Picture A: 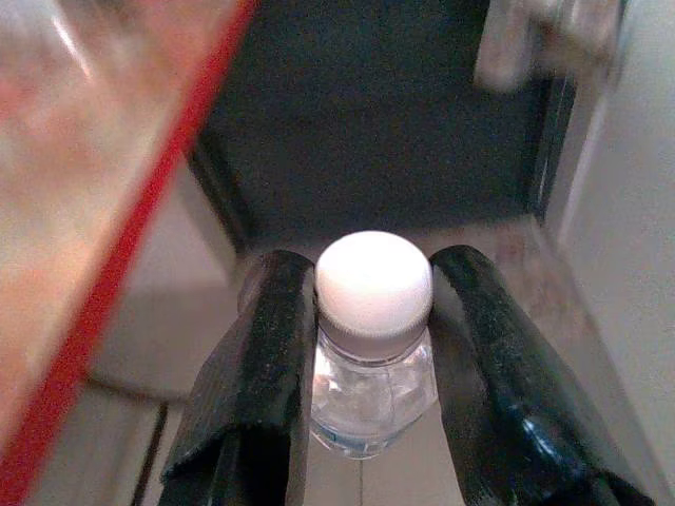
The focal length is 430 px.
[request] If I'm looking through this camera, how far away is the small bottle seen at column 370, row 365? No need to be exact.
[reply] around 10 cm
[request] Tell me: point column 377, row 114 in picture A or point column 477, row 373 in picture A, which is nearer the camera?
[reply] point column 477, row 373 in picture A
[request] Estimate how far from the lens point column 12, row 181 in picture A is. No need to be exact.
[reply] around 28 cm
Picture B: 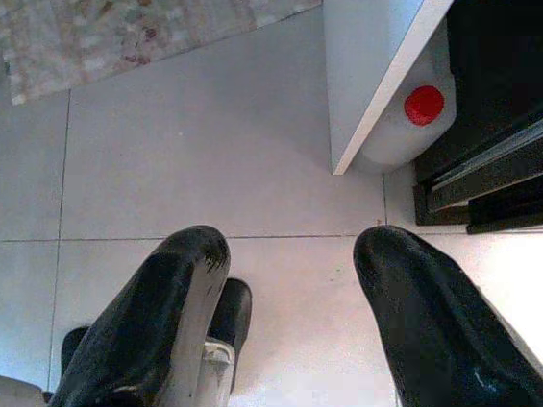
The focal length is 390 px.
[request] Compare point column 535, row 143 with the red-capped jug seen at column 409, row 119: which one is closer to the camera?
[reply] point column 535, row 143
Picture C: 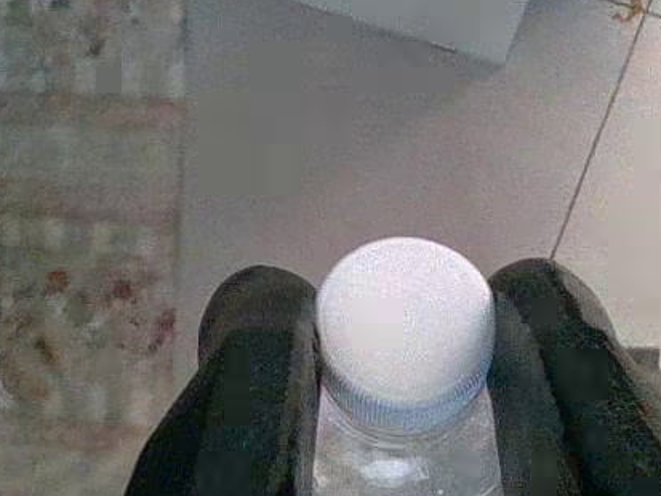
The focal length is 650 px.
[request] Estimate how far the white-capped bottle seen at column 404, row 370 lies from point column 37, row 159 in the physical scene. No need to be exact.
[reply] around 70 cm
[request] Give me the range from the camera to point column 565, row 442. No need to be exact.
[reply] around 6 cm
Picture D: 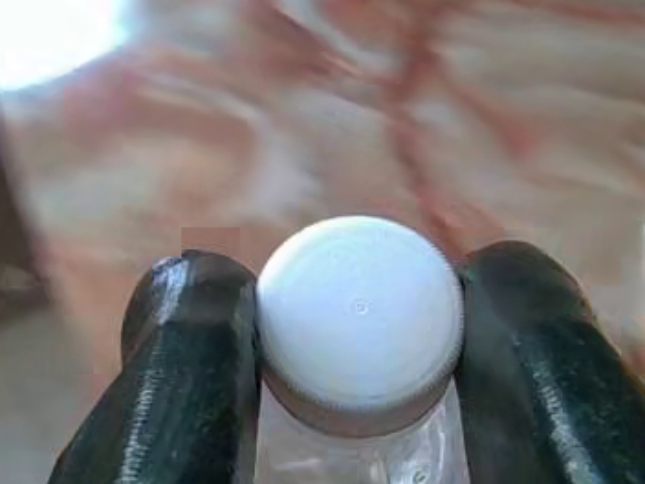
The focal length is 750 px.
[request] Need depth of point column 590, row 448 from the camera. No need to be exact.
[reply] around 6 cm
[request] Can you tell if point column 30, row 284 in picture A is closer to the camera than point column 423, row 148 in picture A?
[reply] yes
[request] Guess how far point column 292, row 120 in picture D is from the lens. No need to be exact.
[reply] around 29 cm
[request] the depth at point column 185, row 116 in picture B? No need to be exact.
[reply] around 72 cm
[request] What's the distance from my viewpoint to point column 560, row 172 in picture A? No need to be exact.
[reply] around 91 cm
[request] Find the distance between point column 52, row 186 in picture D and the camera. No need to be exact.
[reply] around 28 cm
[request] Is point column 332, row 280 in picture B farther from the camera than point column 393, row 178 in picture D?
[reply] yes
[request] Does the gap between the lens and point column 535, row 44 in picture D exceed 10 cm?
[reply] yes
